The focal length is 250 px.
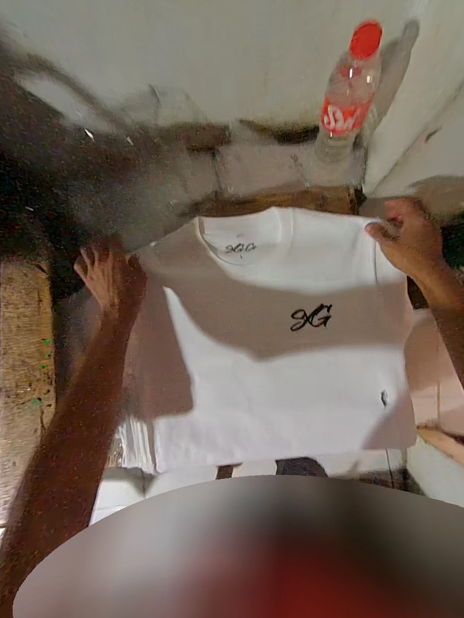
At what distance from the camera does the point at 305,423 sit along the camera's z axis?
1.456 feet

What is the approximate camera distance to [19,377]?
35.3cm

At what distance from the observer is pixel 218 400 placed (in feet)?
1.477

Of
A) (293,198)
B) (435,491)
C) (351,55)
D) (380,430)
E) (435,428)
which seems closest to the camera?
(351,55)

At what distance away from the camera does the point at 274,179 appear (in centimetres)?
49.3

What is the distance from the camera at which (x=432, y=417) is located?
46.22 inches

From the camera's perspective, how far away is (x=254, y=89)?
0.436 m

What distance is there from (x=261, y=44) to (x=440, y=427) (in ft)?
4.962

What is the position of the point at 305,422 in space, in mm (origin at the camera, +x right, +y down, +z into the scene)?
(132, 204, 444)

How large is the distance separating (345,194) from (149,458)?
24.65 inches

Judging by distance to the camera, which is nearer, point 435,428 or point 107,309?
point 107,309

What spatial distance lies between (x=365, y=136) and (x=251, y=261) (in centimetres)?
32.4

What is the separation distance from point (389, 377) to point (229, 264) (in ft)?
1.102

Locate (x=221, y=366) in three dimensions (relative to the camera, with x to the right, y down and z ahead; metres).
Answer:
(-0.020, 0.104, 0.448)

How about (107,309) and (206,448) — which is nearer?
(107,309)

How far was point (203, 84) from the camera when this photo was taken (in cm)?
42.1

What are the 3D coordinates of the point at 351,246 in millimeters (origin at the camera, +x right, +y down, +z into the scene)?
(211, -110, 433)

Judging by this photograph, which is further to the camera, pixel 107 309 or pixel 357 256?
pixel 357 256

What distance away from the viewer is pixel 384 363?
420 mm

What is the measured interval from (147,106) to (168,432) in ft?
1.894

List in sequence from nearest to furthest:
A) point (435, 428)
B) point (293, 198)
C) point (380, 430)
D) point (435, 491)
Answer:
point (380, 430) < point (293, 198) < point (435, 491) < point (435, 428)

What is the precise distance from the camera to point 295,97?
43.9cm

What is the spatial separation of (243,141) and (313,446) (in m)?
0.582
